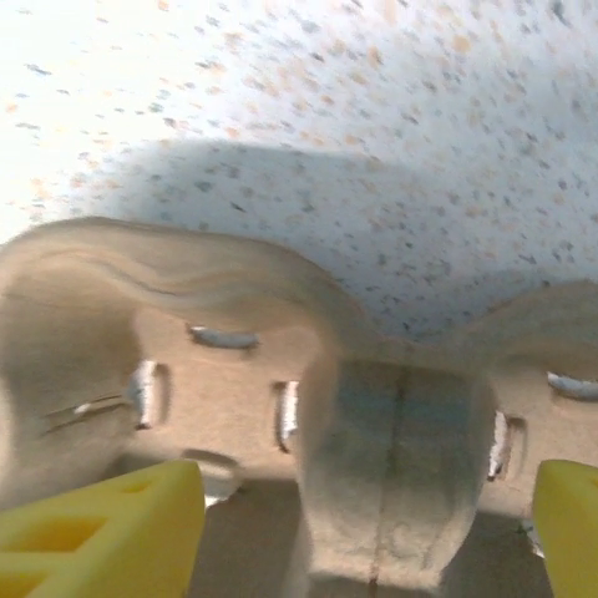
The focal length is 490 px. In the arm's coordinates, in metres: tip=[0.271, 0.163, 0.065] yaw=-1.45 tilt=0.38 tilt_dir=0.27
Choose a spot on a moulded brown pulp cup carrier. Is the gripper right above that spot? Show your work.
Moulded brown pulp cup carrier: at (376, 503)
Where the gripper would land: (371, 458)
Error right in the image ≈ 0.001 m
Error up in the image ≈ -0.010 m
Image right, in the arm's axes = (cos(yaw), sin(yaw)) = (cos(-1.45), sin(-1.45)) = (0.121, -0.993)
Image up, in the arm's axes = (-sin(yaw), cos(yaw)) = (0.993, 0.121)
Move = error right · image right + error up · image up = 0.001 · (0.121, -0.993) + (-0.010) · (0.993, 0.121) = (-0.010, -0.002) m
Goal = tip + move = (0.271, 0.163) + (-0.010, -0.002) = (0.261, 0.161) m
Distance to move = √((-0.010)² + (-0.002)²) = 0.010 m
Lined up (within 0.02 m)? 0.010 < 0.02, so yes
